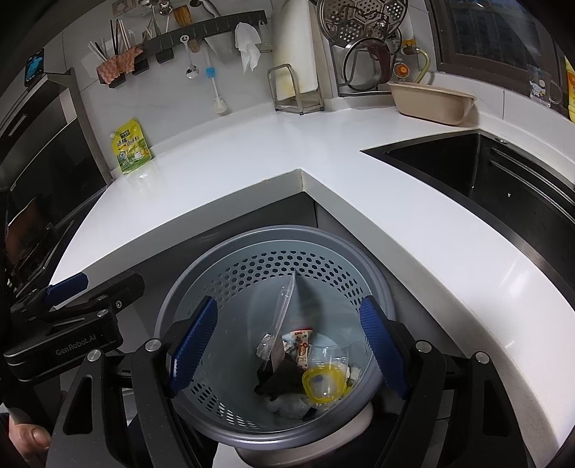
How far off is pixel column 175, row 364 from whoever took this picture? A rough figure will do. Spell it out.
Six centimetres

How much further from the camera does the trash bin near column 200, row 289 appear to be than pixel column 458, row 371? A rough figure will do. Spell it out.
Twenty-four centimetres

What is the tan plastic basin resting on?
The tan basin is resting on the white countertop.

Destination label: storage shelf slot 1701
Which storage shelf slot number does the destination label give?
The label gives storage shelf slot 1701.

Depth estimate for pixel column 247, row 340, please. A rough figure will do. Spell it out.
Thirty-nine centimetres

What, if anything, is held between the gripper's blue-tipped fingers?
The gripper is not holding anything.

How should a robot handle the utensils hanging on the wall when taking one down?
Grip the handle and lift it gently off its hook.

